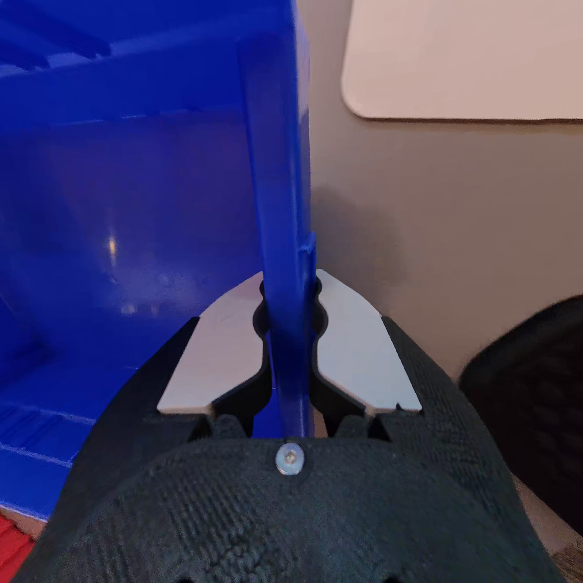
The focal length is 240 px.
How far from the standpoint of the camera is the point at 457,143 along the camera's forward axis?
14.4 cm

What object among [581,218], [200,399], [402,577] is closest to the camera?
[402,577]

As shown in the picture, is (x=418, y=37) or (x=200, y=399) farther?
(x=418, y=37)

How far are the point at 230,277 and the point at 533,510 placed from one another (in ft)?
0.91

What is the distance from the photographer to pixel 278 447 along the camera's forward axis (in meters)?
0.05

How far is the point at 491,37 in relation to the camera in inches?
5.10

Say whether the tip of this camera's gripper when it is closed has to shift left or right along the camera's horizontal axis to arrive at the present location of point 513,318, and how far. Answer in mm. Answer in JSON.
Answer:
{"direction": "right", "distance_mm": 142}

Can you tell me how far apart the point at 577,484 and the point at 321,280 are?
0.674 ft

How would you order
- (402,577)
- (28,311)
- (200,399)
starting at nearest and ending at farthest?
(402,577), (200,399), (28,311)

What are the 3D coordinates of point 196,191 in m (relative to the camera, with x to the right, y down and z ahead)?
(-0.056, -0.059, 0.144)

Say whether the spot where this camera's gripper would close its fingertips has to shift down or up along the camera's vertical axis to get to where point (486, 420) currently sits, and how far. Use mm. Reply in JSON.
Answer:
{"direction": "down", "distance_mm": 94}

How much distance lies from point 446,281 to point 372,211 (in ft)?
0.22

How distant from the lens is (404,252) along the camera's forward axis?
164 millimetres

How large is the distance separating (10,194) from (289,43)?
0.728ft

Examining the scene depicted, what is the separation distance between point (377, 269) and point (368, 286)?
0.54 inches

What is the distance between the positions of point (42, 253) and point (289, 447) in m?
0.24

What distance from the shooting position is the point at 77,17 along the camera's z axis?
64mm

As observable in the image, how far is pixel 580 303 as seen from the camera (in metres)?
0.14

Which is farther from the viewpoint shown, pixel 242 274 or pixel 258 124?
pixel 242 274

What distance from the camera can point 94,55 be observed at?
7.9 centimetres

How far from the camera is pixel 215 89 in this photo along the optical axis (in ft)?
0.34

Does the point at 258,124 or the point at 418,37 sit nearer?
the point at 258,124

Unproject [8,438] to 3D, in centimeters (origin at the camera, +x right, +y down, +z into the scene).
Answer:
(-20.1, 10.4, 17.4)

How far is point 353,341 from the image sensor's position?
8.3 cm

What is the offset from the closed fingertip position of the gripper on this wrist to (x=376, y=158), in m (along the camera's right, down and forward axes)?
(0.055, -0.076, 0.012)

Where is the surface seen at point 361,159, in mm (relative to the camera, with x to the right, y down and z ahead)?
(45, -85, 159)

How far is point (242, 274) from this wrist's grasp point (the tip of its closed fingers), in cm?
3.7
